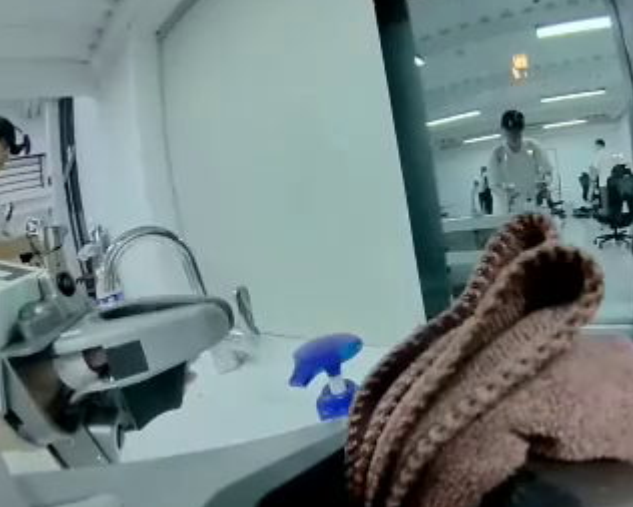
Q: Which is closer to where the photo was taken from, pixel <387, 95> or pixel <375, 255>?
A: pixel <387, 95>
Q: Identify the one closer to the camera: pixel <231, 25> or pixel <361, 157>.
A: pixel <361, 157>
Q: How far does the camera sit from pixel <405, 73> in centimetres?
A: 112.0
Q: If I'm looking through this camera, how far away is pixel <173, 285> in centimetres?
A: 217.4
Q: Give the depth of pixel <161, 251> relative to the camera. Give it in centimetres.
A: 214.2
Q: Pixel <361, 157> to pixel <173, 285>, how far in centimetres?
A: 169.6
